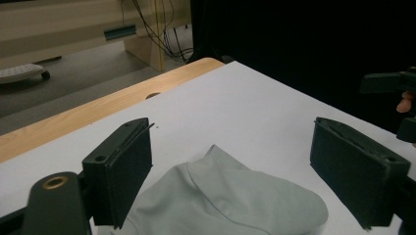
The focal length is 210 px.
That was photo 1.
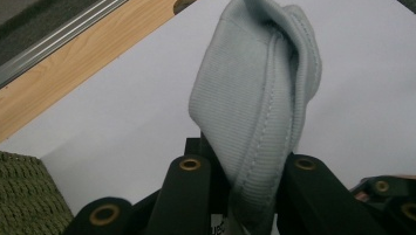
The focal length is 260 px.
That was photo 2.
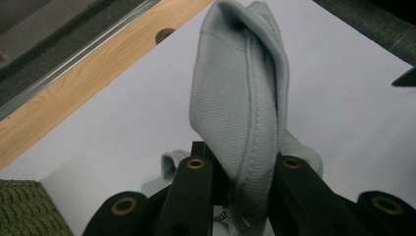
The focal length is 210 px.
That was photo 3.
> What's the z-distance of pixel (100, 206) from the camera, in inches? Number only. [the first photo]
2.6
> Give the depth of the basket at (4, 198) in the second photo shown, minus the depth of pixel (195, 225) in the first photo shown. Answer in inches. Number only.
2.4
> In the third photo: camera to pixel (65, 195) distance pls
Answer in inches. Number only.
12.8
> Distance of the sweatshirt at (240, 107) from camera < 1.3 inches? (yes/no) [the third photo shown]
no
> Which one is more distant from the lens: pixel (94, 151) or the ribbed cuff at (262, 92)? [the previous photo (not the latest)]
pixel (94, 151)
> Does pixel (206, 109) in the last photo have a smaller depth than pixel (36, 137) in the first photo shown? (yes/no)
yes
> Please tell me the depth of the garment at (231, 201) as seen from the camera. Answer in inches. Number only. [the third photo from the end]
8.3
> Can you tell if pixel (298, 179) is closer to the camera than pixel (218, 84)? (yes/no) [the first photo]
yes
